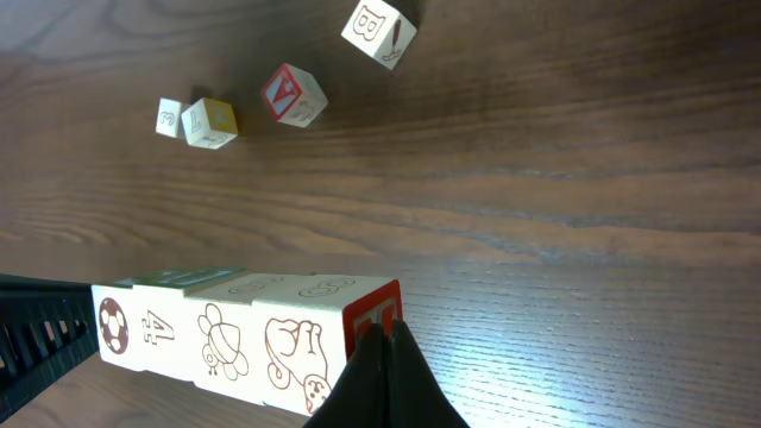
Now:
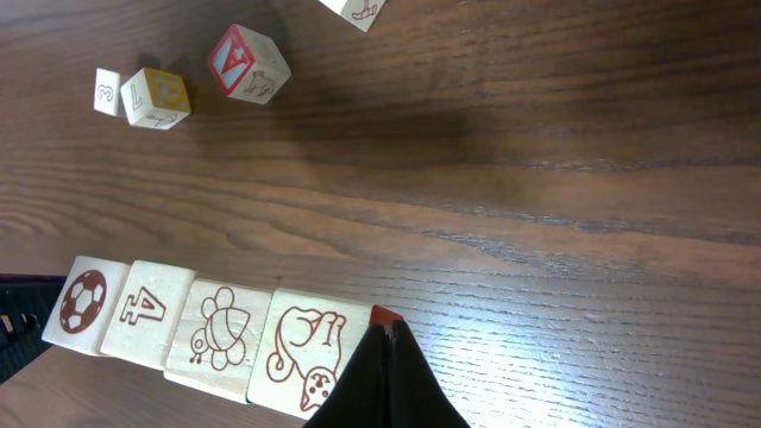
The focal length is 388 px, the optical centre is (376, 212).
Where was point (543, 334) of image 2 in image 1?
[539, 311]
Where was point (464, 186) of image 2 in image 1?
[472, 192]
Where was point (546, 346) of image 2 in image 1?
[541, 321]
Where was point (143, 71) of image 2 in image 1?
[202, 101]
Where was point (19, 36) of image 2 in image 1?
[84, 71]
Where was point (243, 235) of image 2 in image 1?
[282, 238]
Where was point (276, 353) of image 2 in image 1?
moved
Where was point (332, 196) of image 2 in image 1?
[362, 203]
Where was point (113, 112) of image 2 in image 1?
[173, 134]
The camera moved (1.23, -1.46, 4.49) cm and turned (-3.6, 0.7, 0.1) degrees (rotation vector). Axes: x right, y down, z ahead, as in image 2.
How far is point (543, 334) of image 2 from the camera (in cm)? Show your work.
In image 1: (539, 311)
Lens distortion: small
With the camera's turn undone = (539, 311) rotated by (3.6, -0.7, -0.1) degrees = (531, 285)
Disparity in y = 285 − 334 = -49 px
Pixels from centre = 285 − 212 = 73 px
Depth = (focal length × move down − pixels from centre × move ahead) / disparity = (388 × (-1.46) − 73 × 4.49) / (-49) = (-566.48 − 327.77) / (-49) = -894.25 / (-49) = 18.2 cm
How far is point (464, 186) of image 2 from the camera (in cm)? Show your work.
In image 1: (472, 192)
Lens distortion: small
With the camera's turn undone = (472, 192) rotated by (3.6, -0.7, -0.1) degrees = (467, 167)
Disparity in y = 167 − 186 = -19 px
Pixels from centre = 167 − 212 = -45 px
Depth = (focal length × move down − pixels from centre × move ahead) / disparity = (388 × (-1.46) − (-45) × 4.49) / (-19) = (-566.48 − (-202.05)) / (-19) = -364.43 / (-19) = 19.2 cm
